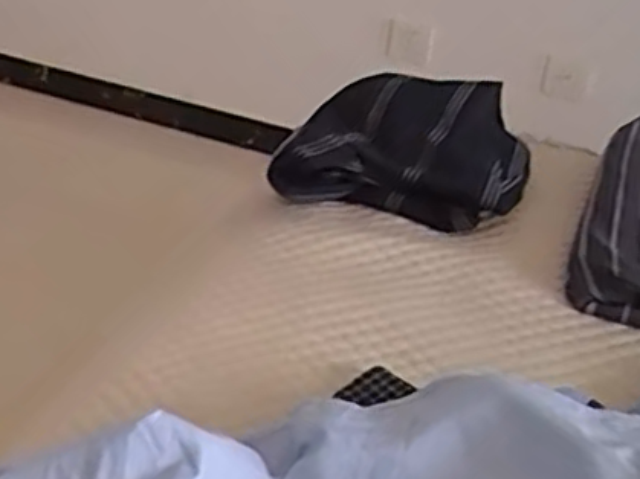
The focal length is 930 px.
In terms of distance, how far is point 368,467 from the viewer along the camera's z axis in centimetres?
59.5

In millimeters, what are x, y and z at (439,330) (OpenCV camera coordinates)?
(110, 83, 855)

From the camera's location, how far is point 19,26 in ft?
7.580

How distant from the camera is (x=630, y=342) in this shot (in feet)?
2.831

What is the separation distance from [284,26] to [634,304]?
1354 millimetres

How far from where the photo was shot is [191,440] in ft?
1.857

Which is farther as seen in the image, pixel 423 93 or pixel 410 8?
pixel 410 8

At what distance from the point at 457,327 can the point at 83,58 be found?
1.701 metres

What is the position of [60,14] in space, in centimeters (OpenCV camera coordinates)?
(-64.9, -56.3, 231.6)

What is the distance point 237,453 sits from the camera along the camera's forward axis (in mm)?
592

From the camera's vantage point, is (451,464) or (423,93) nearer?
(451,464)

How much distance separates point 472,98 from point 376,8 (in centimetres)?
78.9

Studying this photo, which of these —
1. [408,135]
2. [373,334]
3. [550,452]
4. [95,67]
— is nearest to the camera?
[550,452]

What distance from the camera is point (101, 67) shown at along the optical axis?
2.312 metres

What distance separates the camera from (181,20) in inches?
87.34

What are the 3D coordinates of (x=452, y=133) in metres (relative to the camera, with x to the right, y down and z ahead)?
(0.153, -0.123, 1.068)

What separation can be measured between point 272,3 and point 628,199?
1.270 meters

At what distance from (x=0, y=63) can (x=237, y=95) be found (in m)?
0.610

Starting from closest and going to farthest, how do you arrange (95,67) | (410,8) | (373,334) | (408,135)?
1. (373,334)
2. (408,135)
3. (410,8)
4. (95,67)

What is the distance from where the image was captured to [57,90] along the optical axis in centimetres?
234.4

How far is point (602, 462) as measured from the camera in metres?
0.559

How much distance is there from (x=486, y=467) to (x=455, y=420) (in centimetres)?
4.4

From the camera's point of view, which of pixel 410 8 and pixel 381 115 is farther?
pixel 410 8
